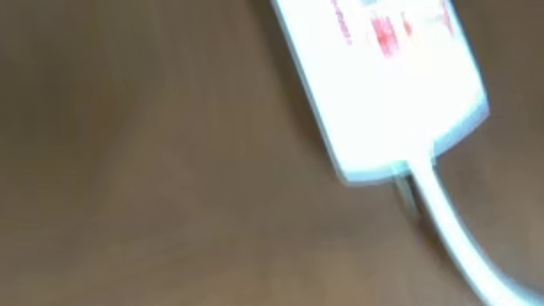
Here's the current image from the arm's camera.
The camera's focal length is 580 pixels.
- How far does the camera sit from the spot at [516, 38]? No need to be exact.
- 265mm.
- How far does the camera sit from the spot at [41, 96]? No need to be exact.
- 266mm.
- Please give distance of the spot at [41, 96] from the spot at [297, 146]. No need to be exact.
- 123mm.
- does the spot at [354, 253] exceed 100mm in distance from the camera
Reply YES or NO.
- YES.
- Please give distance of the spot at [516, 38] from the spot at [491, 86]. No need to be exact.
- 23mm.
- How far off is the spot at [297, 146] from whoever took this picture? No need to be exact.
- 260mm.
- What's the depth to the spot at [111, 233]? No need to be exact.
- 256mm.
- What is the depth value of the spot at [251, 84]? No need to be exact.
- 264mm.
